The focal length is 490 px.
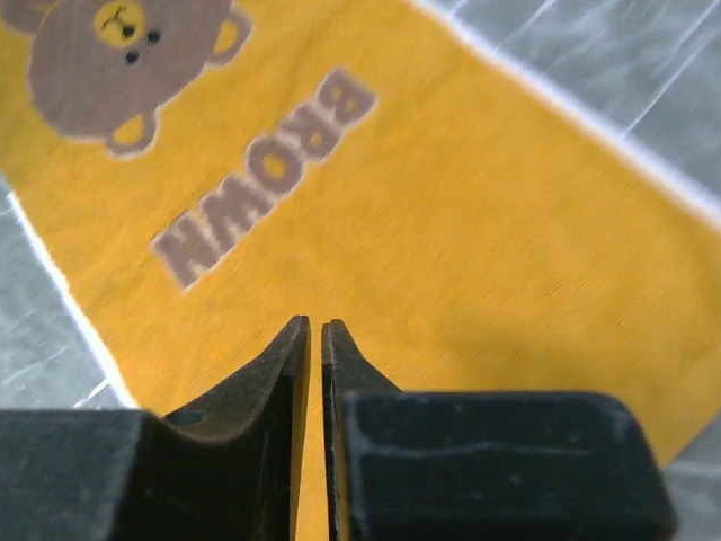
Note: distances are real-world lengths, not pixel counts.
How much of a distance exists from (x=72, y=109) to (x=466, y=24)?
0.24m

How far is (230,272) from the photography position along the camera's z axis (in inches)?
9.67

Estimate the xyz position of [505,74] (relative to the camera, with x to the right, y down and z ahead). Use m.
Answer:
(0.070, -0.096, 0.241)

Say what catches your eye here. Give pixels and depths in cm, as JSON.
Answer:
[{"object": "yellow towel", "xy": [480, 227], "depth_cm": 22.5}]

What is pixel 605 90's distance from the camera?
0.23 meters

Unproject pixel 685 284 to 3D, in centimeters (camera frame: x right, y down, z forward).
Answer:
(13.1, 0.6, 20.3)

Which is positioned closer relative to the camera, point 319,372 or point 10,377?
point 319,372

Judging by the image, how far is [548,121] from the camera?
0.759 feet

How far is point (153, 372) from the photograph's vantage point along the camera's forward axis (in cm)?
24.1

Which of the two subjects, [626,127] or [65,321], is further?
[65,321]

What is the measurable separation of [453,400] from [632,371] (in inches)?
7.63

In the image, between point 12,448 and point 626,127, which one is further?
point 626,127

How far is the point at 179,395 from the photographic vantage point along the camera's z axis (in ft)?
0.77

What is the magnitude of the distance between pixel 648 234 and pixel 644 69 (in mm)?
80

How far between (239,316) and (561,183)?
0.16m

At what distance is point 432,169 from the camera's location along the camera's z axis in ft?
0.78

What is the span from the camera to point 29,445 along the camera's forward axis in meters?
0.03

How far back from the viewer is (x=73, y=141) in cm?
29.1
